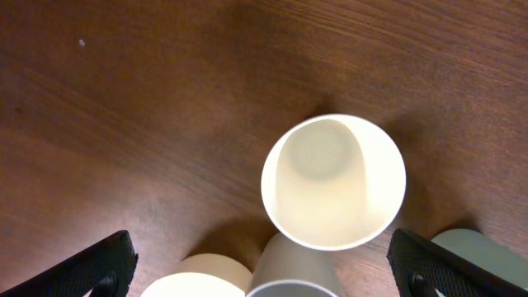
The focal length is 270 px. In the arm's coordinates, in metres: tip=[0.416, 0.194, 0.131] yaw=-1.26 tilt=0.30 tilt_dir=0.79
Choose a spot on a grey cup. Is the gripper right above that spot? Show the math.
Grey cup: at (294, 273)
Where the gripper would land: (283, 172)
Gap right in the image ≈ 0.010 m
Gap up in the image ≈ -0.056 m
Image right, in the arm's axes = (cos(yaw), sin(yaw)) = (cos(-1.26), sin(-1.26)) = (0.306, -0.952)
Image up, in the arm's axes = (-sin(yaw), cos(yaw)) = (0.952, 0.306)
Move = gap right × image right + gap up × image up = 0.010 × (0.306, -0.952) + (-0.056) × (0.952, 0.306) = (-0.050, -0.027) m
Goal = tip + move = (0.416, 0.194) + (-0.050, -0.027) = (0.366, 0.167) m
Length of the move = √((-0.050)² + (-0.027)²) = 0.057 m
Lined up (within 0.02 m)? 0.057 ≥ 0.02, so no
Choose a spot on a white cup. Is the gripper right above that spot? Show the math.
White cup: at (332, 184)
Where the gripper would land: (283, 172)
Gap right in the image ≈ 0.038 m
Gap up in the image ≈ -0.016 m
Image right, in the arm's axes = (cos(yaw), sin(yaw)) = (cos(-1.26), sin(-1.26)) = (0.306, -0.952)
Image up, in the arm's axes = (-sin(yaw), cos(yaw)) = (0.952, 0.306)
Move = gap right × image right + gap up × image up = 0.038 × (0.306, -0.952) + (-0.016) × (0.952, 0.306) = (-0.004, -0.041) m
Goal = tip + move = (0.416, 0.194) + (-0.004, -0.041) = (0.412, 0.153) m
Length of the move = √((-0.004)² + (-0.041)²) = 0.041 m
Lined up (within 0.02 m)? 0.041 ≥ 0.02, so no
